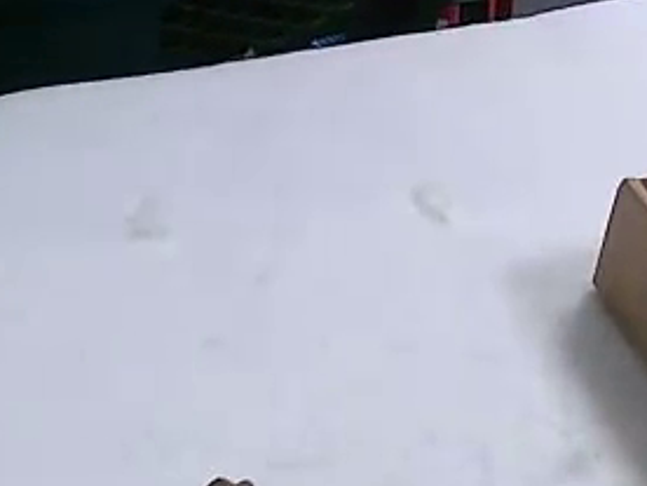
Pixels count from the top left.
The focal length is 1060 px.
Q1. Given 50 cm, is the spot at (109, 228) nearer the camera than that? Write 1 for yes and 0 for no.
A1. 1

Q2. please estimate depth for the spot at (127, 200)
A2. roughly 42.6 cm

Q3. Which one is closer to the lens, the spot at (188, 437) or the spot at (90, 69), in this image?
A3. the spot at (188, 437)

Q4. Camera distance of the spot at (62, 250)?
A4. roughly 40.5 cm

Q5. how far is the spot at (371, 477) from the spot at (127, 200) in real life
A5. roughly 16.3 cm

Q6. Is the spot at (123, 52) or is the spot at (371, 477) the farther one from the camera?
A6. the spot at (123, 52)

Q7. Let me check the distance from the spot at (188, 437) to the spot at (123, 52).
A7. roughly 27.1 cm

